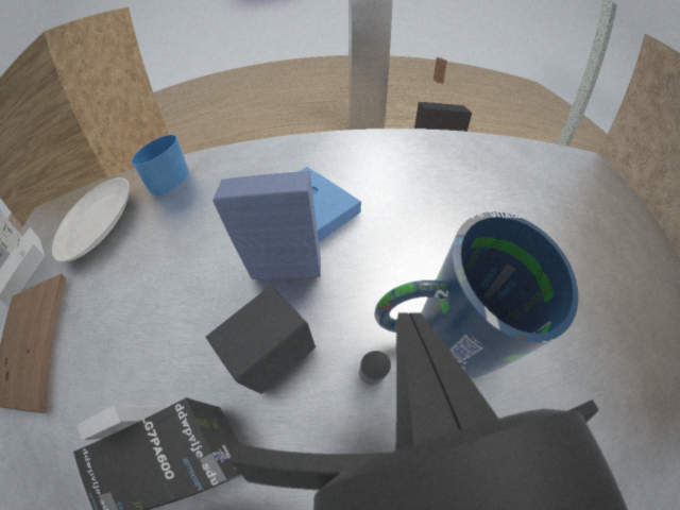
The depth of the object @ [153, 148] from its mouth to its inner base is 55 millimetres.
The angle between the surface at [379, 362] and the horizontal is 0 deg.
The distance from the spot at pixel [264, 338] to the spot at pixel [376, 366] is 75 millimetres.
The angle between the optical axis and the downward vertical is 37 deg.
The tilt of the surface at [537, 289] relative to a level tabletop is 89 deg.
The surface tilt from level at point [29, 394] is 0 deg.
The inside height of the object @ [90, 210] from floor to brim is 18 millimetres.
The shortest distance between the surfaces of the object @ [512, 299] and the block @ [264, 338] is 41 millimetres.
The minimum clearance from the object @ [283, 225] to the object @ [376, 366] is 83 millimetres.
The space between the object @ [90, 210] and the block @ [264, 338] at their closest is 260 millimetres.
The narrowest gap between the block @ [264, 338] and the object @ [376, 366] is 36 millimetres.
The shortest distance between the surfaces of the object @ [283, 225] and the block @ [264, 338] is 36 millimetres.
